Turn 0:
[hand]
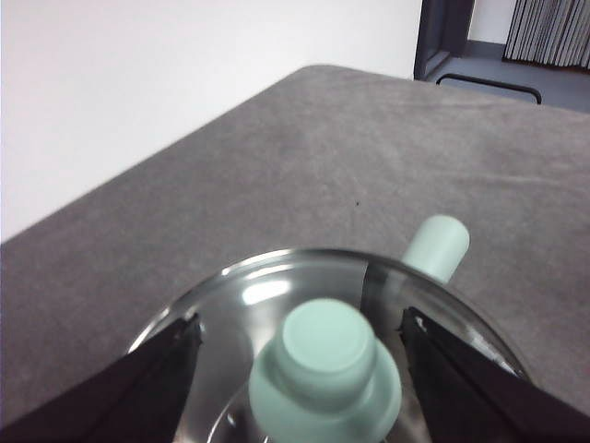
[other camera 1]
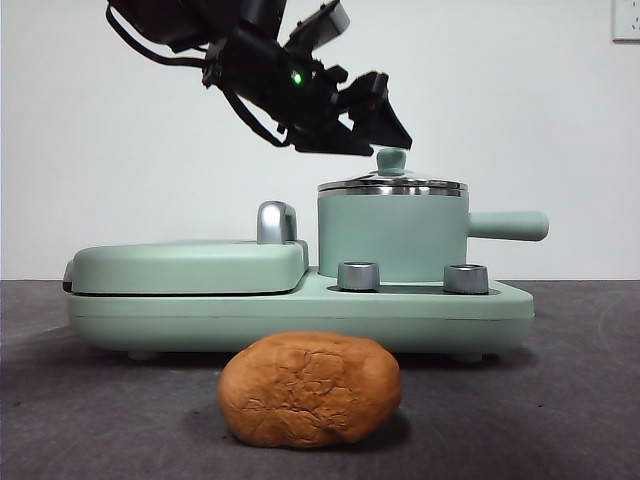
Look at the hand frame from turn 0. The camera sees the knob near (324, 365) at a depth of 11.9 cm.
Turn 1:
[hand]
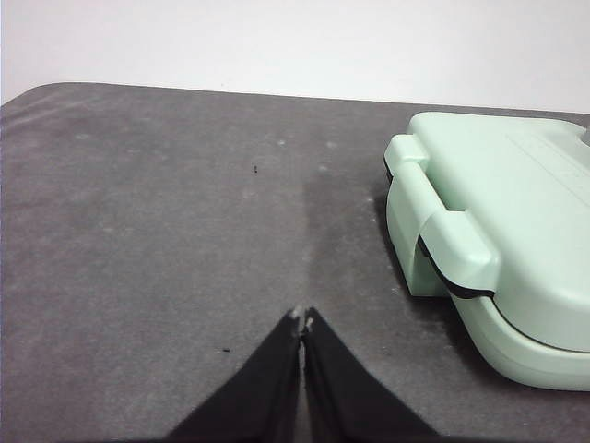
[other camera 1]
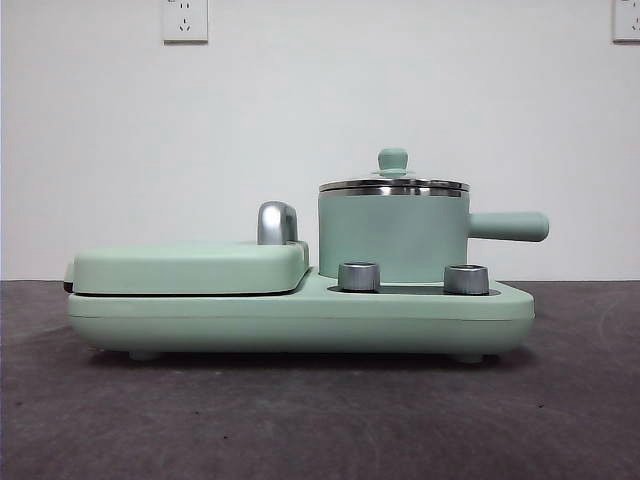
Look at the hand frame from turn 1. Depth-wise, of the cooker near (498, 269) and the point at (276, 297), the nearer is the cooker near (498, 269).
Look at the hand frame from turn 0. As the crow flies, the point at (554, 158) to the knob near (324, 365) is 54.0 cm.
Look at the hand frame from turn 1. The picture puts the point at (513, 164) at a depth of 30.0 cm.
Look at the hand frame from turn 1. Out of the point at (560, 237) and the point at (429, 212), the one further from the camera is the point at (429, 212).
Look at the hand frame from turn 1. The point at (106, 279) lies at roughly 29.9 cm from the camera.
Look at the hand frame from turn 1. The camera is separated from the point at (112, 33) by 62.8 cm.
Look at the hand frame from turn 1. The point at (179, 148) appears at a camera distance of 48.7 cm.
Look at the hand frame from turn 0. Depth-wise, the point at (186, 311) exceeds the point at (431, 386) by 9.4 cm.
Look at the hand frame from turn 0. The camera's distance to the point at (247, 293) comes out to 20.9 cm.
